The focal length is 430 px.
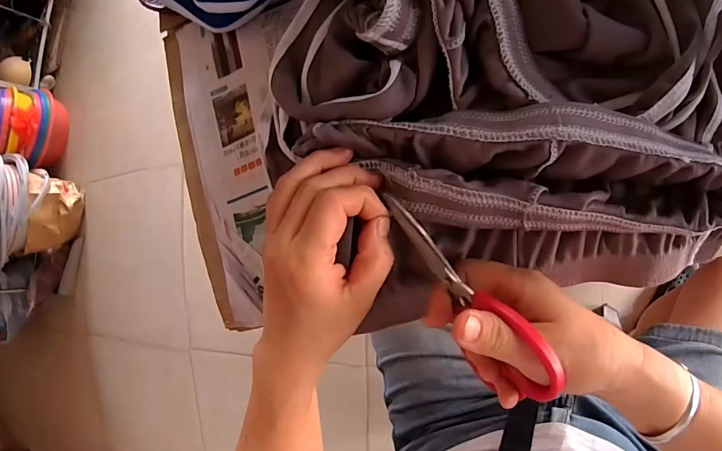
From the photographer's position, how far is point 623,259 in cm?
23.4

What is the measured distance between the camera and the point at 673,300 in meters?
0.540

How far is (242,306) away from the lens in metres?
0.310

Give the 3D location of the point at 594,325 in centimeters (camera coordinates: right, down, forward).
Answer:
(12.7, 5.1, 20.6)

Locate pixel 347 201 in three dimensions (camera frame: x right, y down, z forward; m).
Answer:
(-0.007, -0.013, 0.230)

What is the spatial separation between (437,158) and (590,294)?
0.832 m

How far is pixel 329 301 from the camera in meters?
0.238

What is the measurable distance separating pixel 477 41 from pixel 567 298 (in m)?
0.155

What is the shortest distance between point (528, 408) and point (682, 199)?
0.290 m

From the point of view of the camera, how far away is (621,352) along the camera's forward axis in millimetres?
200

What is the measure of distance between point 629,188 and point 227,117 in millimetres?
293

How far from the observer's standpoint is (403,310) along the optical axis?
0.281 m

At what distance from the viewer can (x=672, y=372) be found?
199 millimetres

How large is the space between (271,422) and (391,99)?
225mm

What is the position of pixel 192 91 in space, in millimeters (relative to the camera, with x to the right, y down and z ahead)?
(-141, -116, 332)

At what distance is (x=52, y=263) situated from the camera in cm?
134.1

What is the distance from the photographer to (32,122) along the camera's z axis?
118.0 cm
